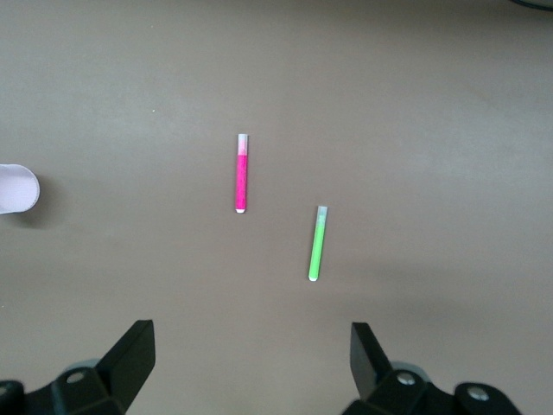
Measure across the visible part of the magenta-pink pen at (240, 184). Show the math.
Physical size: about 13.2 cm
Endpoints: (240, 213), (242, 134)
Apparent size = sqrt((242 - 240)^2 + (213 - 134)^2) = 79 px
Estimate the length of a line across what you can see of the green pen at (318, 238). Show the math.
Physical size: about 13.2 cm
Endpoints: (312, 280), (323, 206)
Apparent size = sqrt((323 - 312)^2 + (280 - 206)^2) = 75 px
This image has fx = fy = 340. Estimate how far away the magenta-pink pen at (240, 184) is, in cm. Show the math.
Depth = focal length * physical size / apparent size = 340 * 13.2 / 79 = 56.8 cm
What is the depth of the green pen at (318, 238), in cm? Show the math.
Depth = focal length * physical size / apparent size = 340 * 13.2 / 75 = 59.8 cm
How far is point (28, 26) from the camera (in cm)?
54.5
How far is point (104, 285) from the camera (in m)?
0.590
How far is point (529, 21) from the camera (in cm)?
55.5
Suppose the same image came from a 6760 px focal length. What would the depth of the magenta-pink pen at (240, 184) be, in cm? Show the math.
Depth = focal length * physical size / apparent size = 6760 * 13.2 / 79 = 1129.5 cm
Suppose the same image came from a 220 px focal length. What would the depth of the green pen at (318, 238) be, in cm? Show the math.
Depth = focal length * physical size / apparent size = 220 * 13.2 / 75 = 38.7 cm
